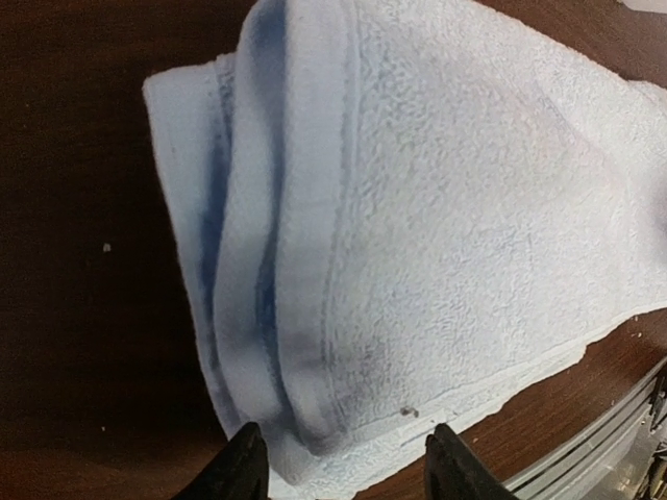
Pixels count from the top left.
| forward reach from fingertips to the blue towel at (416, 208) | 0.037 m |
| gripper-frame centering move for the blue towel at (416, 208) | right 0.021 m and up 0.058 m |
